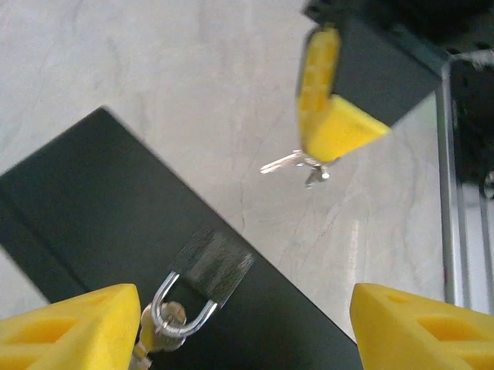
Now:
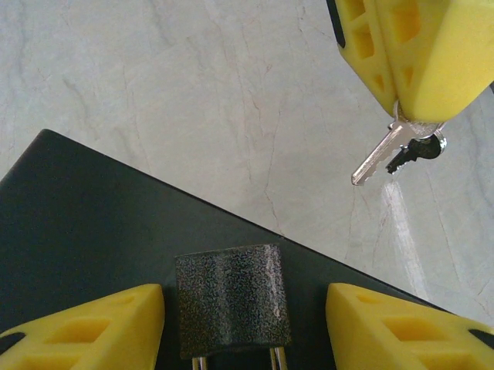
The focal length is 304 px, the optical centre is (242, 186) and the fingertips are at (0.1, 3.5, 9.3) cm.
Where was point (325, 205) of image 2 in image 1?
[283, 206]
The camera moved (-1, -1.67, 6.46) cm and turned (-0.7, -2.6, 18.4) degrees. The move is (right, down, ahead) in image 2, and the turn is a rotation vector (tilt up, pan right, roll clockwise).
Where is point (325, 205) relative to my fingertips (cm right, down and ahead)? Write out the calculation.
Match in image 1: (283, 206)
Lens distortion: small
Corrected for the turn = (283, 206) rotated by (0.7, 2.6, -18.4) degrees = (301, 186)
Disparity in x = 301 - 325 = -24 px
Pixels from centre = 301 - 242 = 59 px
Depth = (focal length * move right - pixels from centre * move ahead) / disparity = (304 * (-1) - 59 * 6.46) / (-24) = (-304 - 381.14) / (-24) = -685.14 / (-24) = 28.5 cm
Right of the camera = (x - centre x) * depth / focal length = (325 - 242) * 28.5 / 304 = 7.8 cm
Down from the camera = (y - centre y) * depth / focal length = (205 - 186) * 28.5 / 304 = 1.8 cm
Offset = (right, down, depth) - fingertips = (7.8, 1.8, 28.5) - (0.1, 3.5, 9.3) = (7.7, -1.7, 19.2) cm
Between the fingers? no
